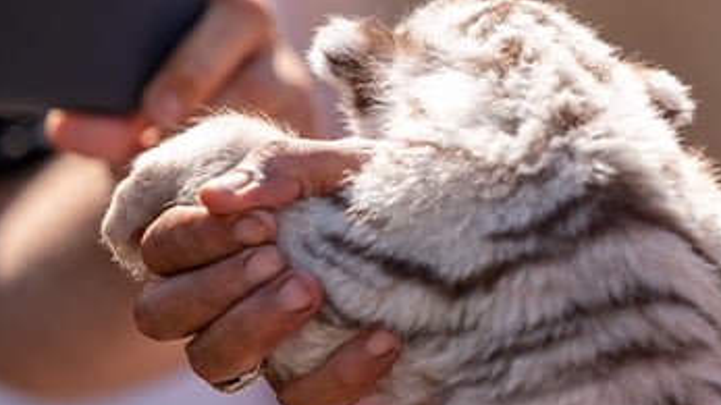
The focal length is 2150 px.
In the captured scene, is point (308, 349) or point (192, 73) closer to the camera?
point (308, 349)

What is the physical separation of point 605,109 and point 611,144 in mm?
31

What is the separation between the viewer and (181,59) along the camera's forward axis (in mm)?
1990

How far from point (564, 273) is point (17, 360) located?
3.46ft

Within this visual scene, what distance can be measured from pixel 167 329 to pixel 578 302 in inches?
11.4

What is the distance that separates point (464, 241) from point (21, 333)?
995mm

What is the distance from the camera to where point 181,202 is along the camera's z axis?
4.85 feet

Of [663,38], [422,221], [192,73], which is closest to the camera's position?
[422,221]

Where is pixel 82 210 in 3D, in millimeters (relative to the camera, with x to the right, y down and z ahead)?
(-286, 9, 2207)

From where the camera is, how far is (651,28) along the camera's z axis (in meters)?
5.42

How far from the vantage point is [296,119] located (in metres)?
2.07

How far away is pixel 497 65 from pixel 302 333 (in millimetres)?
222

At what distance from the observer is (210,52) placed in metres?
2.00

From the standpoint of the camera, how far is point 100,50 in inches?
78.7

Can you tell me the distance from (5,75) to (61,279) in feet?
1.10

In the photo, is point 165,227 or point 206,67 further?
point 206,67

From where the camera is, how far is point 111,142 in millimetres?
2062

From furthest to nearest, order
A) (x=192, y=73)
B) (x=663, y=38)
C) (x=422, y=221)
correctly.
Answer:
(x=663, y=38)
(x=192, y=73)
(x=422, y=221)

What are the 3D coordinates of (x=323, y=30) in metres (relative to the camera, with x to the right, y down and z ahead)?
(-0.03, -0.13, 1.58)

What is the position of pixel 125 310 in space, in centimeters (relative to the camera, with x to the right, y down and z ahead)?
(-24, 11, 220)

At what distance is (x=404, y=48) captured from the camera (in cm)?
152

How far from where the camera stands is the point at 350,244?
4.63ft
